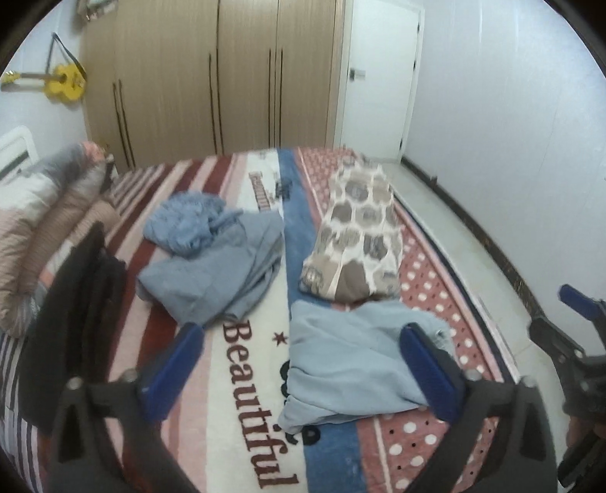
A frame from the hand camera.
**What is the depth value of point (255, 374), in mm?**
Approximately 322 mm

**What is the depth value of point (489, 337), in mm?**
Approximately 348 mm

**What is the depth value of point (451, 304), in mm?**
Approximately 419 mm

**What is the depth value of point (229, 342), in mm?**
Approximately 362 mm

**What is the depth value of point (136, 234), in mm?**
Approximately 581 mm

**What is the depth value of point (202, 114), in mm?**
Approximately 1486 mm

